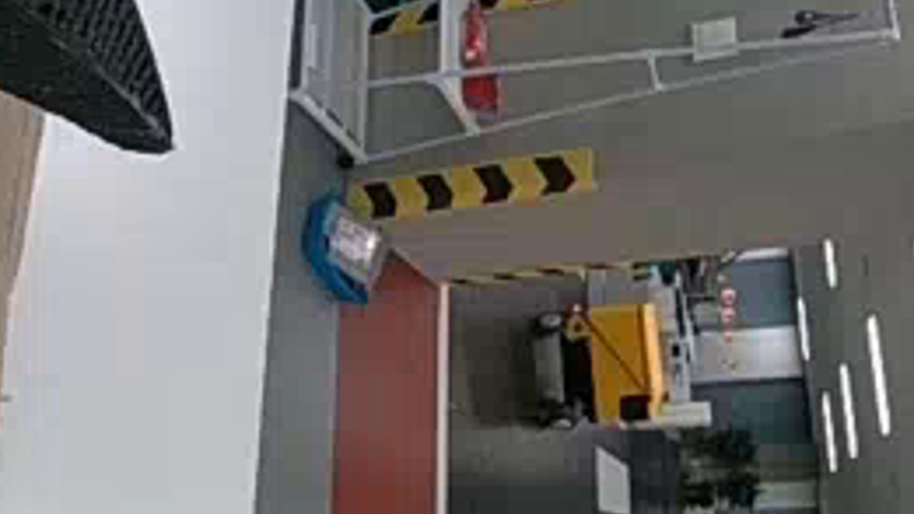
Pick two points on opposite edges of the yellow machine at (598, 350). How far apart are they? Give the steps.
Actual span ≈ 69.5 cm
Endpoints: (595, 311), (604, 422)
Span in the image = √((604 − 595)² + (422 − 311)²) = 111 px
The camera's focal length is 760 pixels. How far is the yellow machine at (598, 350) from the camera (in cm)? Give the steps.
Distance from the camera = focal length × actual span ÷ span in the image = 760 × 69.5 ÷ 111 = 475.9 cm
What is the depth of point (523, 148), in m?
2.27
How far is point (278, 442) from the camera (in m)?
2.02
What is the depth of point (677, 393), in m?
9.36
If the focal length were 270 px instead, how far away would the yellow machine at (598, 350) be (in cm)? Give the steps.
Distance from the camera = focal length × actual span ÷ span in the image = 270 × 69.5 ÷ 111 = 169.1 cm
